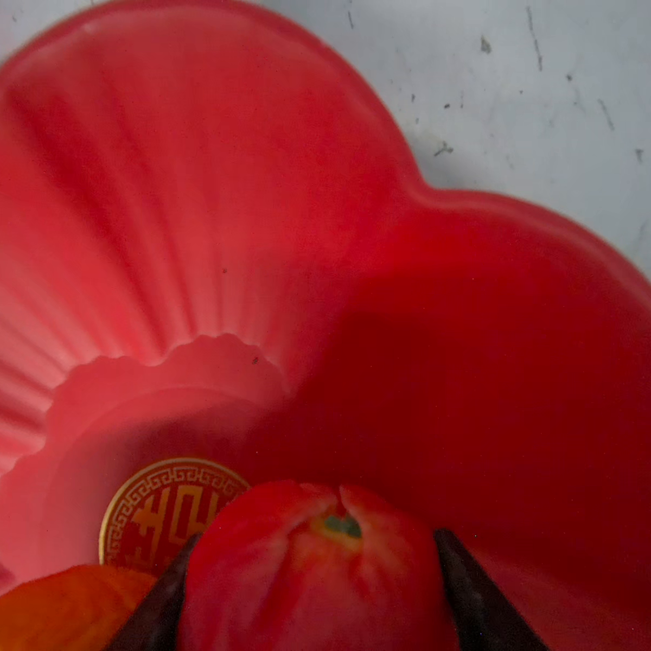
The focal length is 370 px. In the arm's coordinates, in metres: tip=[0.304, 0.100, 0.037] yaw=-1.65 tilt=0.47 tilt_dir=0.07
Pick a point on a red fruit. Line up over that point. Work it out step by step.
Red fruit: at (293, 564)
Spot straight below the gripper: (316, 501)
Gap right in the picture ≈ -0.001 m
Gap up in the picture ≈ 0.012 m, ignoring height (the point only appears below the landing spot because of the viewpoint)
Picture right, in the arm's axes = (cos(yaw), sin(yaw)) = (cos(-1.65), sin(-1.65)) = (-0.079, -0.997)
Picture up, in the arm's axes = (-sin(yaw), cos(yaw)) = (0.997, -0.079)
Move = gap right · picture right + gap up · picture up = -0.001 · (-0.079, -0.997) + 0.012 · (0.997, -0.079) = (0.012, 0.000) m
Goal = tip + move = (0.304, 0.100) + (0.012, 0.000) = (0.316, 0.100) m
Length of the move = √(0.012² + 0.000²) = 0.012 m
Lined up already (within 0.02 m)? 0.012 < 0.02, so yes
